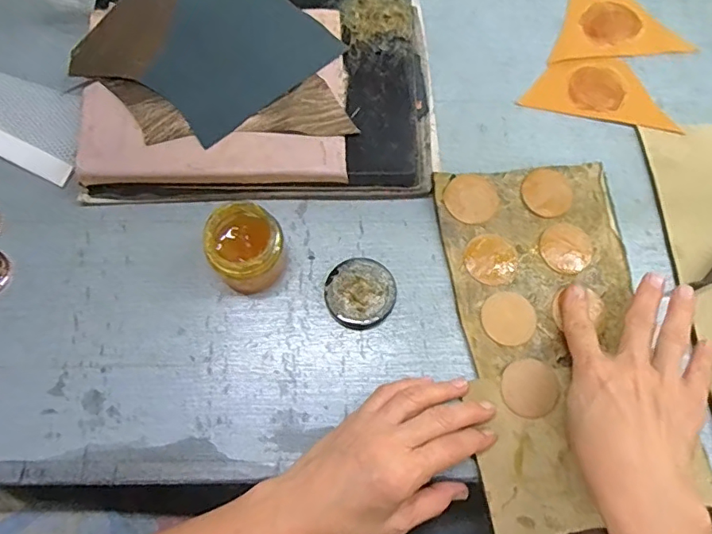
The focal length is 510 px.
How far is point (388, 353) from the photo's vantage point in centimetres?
41.8

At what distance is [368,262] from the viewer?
43.4 centimetres

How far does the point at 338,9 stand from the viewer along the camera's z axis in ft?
1.548

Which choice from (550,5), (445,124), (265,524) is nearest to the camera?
(265,524)

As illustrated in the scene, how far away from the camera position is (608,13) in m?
0.526

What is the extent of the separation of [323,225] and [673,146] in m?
0.338

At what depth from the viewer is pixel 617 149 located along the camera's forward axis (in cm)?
48.2

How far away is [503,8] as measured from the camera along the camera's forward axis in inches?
20.93

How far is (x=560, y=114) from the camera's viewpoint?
0.491m

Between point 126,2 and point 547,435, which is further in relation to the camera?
point 126,2

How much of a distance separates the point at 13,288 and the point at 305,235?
24.6 centimetres

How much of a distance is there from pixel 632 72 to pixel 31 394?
613 mm

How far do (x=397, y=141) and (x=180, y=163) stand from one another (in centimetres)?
18.1

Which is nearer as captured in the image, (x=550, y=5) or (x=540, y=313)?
(x=540, y=313)

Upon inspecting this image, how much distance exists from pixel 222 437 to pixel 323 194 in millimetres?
213

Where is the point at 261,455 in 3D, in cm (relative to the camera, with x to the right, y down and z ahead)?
(-7.2, 14.5, 39.2)

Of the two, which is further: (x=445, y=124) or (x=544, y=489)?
(x=445, y=124)

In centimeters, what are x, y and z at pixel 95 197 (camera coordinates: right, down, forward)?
(-22.5, -6.0, 44.2)

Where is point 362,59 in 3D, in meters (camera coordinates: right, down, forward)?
(0.006, -0.185, 0.455)

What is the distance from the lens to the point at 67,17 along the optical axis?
0.479m

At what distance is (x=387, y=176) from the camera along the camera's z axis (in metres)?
0.434

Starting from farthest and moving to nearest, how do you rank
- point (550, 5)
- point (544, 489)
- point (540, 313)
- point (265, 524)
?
point (550, 5) → point (540, 313) → point (544, 489) → point (265, 524)

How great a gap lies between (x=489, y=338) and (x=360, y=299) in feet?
0.359
